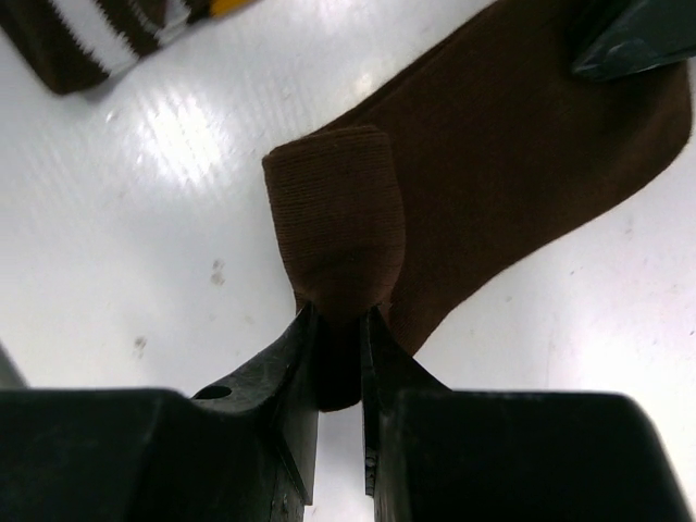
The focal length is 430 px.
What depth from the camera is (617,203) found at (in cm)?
16.4

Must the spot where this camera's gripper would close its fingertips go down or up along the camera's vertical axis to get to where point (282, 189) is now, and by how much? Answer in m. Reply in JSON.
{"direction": "up", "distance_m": 0.039}

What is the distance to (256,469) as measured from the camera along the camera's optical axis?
0.059 m

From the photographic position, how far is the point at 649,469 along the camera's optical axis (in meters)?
0.030

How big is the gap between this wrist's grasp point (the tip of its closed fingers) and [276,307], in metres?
0.029

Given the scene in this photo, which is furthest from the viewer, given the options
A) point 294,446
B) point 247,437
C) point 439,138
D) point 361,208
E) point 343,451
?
point 343,451

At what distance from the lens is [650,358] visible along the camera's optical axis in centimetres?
18.6

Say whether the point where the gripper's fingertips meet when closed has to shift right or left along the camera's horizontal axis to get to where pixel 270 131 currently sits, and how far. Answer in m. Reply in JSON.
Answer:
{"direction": "left", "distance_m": 0.025}

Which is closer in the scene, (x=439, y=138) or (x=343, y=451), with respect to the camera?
(x=439, y=138)

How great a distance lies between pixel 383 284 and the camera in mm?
135

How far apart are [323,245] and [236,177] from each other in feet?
0.146

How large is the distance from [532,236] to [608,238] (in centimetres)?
3.4

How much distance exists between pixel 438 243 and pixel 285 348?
8.1cm

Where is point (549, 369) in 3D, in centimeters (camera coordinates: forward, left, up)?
(18.2, -8.3, -4.7)

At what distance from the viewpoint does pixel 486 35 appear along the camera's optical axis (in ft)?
0.471

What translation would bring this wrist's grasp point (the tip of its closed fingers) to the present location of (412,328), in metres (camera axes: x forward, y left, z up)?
(0.017, -0.027, -0.009)

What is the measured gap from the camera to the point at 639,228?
17.1 centimetres

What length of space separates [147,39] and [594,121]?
15.4 centimetres

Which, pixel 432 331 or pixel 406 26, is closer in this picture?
pixel 406 26

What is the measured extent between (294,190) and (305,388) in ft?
0.202

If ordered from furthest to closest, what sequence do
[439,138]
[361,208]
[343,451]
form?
[343,451], [439,138], [361,208]

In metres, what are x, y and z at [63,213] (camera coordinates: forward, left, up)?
(0.146, 0.101, 0.016)

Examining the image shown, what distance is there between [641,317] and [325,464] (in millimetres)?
149

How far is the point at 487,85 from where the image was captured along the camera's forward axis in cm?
14.8

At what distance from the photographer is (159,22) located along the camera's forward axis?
5.01 inches

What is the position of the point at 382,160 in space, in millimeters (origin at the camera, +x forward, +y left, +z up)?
(130, -8, 30)
